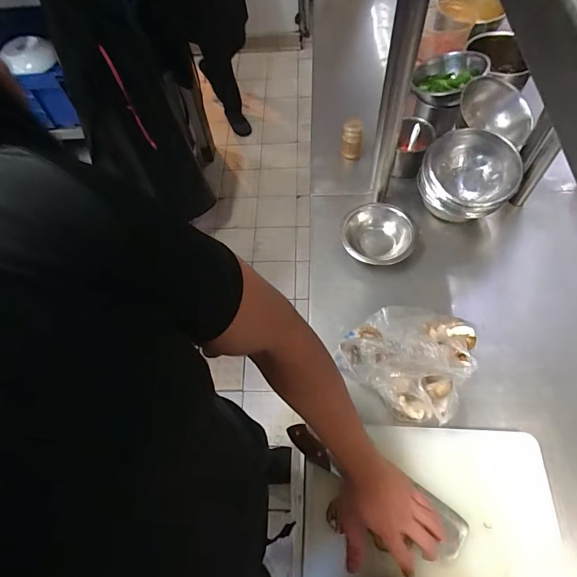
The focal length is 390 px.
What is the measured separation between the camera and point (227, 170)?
6.312 feet

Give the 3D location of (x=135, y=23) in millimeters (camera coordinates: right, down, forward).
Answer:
(-478, -825, 1214)

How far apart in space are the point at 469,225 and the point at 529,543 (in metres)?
0.56

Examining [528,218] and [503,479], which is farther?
[528,218]

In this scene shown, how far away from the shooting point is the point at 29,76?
1.20m

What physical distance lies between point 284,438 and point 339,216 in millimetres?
892

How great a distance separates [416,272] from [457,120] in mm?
378

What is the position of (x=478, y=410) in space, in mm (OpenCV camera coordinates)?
(312, 200, 640)

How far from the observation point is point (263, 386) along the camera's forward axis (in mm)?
1473

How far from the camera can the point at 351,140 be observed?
89.7 centimetres

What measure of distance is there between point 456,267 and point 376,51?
3.180 feet

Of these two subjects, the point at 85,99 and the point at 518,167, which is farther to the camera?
the point at 85,99

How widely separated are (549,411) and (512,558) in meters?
0.24

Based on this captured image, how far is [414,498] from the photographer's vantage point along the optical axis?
53.1cm

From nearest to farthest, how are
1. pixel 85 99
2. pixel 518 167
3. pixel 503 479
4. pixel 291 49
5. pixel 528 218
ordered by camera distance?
pixel 503 479
pixel 518 167
pixel 528 218
pixel 85 99
pixel 291 49

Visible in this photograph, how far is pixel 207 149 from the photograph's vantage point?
1978 millimetres

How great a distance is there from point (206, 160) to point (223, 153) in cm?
20.9

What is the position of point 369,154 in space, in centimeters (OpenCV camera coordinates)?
(18.7, -31.1, 90.4)

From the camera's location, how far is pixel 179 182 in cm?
163.6

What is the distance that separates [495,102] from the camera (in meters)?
0.83

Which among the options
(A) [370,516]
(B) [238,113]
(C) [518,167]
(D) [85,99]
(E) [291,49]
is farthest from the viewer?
(E) [291,49]

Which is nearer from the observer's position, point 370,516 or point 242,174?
point 370,516

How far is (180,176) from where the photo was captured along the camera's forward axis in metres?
1.62
